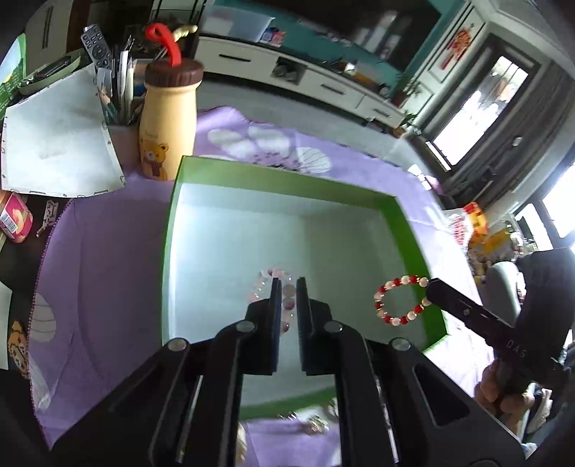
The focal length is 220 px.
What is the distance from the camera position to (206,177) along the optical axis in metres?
0.202

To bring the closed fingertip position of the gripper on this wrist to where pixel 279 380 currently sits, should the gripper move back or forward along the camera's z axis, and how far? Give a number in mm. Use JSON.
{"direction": "forward", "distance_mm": 36}

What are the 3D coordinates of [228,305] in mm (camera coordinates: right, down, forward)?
(-55, 71, 190)

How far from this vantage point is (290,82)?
147.0 cm

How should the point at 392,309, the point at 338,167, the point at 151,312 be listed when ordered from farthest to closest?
the point at 338,167 → the point at 392,309 → the point at 151,312

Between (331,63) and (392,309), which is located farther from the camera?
(331,63)

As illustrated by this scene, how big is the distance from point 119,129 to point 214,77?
5.192 ft

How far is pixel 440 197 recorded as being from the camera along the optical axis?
1.851m

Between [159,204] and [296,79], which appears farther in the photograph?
[296,79]

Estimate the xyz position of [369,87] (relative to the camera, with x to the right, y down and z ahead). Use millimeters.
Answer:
(762, -1303, 1647)

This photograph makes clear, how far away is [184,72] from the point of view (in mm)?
148

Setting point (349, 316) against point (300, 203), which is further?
point (300, 203)

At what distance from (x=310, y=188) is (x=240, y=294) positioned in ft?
0.445

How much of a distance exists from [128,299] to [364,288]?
0.871 ft

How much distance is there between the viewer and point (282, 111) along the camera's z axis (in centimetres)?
143.5

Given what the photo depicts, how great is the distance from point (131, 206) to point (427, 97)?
2.923 meters

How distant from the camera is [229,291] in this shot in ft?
0.651

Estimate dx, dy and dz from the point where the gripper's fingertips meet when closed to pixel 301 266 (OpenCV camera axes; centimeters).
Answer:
(1.6, 0.9, 11.6)

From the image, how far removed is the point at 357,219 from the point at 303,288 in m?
0.229

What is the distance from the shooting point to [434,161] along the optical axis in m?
2.206

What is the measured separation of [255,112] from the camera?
1.298 metres

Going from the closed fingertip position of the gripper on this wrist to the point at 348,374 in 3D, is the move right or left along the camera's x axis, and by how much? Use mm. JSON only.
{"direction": "right", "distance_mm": 19}

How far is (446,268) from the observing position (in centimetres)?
38.2

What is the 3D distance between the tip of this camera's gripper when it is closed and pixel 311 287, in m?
0.113

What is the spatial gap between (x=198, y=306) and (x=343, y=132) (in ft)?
5.871

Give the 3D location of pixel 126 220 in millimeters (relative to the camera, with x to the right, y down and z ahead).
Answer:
(-172, -8, 190)

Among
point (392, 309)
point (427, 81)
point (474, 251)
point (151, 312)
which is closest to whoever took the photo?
point (151, 312)
